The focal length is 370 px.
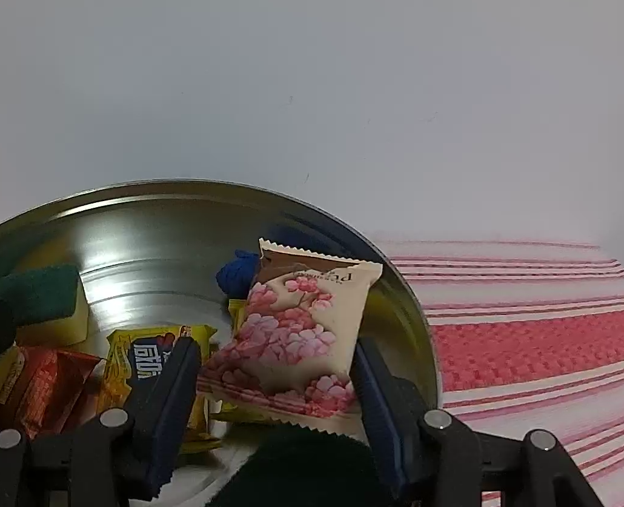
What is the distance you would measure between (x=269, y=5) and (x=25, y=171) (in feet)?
0.723

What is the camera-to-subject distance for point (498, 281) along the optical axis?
27.0 centimetres

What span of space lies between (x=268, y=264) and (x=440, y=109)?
0.600 feet

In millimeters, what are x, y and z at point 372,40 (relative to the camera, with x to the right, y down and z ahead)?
(42, -136, 211)

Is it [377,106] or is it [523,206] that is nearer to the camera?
[377,106]

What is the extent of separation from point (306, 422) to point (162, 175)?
207 mm

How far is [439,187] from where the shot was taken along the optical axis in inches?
10.89

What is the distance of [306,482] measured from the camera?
0.107 meters

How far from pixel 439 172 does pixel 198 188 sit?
176 mm

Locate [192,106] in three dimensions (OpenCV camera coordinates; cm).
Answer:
(-7.7, -9.6, 22.2)

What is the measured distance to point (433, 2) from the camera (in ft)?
0.646

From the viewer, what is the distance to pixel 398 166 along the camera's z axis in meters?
0.263

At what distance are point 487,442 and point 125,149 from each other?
26.0 cm

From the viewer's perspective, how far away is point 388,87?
0.230m

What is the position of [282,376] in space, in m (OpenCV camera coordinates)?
(-0.008, 0.036, 0.105)

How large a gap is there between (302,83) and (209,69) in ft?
0.197

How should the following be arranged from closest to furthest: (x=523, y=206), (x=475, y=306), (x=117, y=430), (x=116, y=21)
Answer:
(x=117, y=430), (x=116, y=21), (x=475, y=306), (x=523, y=206)

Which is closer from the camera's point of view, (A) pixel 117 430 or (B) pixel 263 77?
(A) pixel 117 430

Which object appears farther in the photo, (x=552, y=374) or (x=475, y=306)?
(x=475, y=306)

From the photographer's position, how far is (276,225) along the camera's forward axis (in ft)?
0.681

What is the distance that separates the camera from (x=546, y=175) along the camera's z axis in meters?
0.281

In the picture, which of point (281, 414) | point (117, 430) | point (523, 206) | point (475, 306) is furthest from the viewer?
point (523, 206)

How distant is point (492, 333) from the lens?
22.4 centimetres
